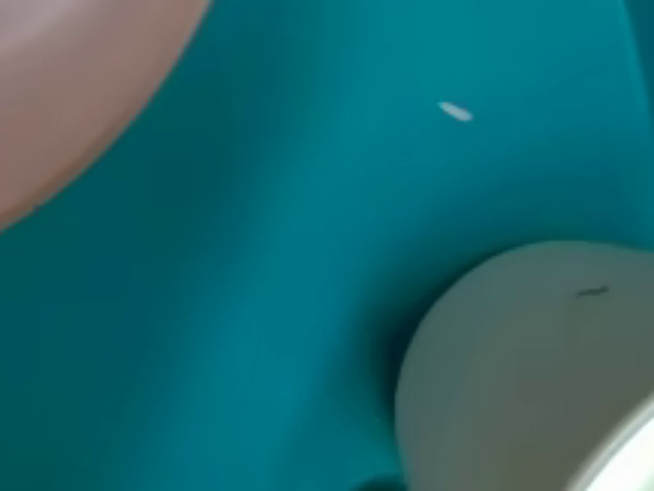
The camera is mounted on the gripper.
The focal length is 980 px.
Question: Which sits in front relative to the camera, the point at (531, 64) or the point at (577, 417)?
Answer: The point at (577, 417).

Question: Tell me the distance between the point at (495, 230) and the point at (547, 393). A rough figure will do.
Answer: 7 centimetres.

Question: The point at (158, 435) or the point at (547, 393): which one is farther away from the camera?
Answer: The point at (158, 435).

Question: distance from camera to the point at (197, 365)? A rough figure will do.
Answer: 17 centimetres.

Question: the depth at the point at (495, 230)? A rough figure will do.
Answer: 17 centimetres.

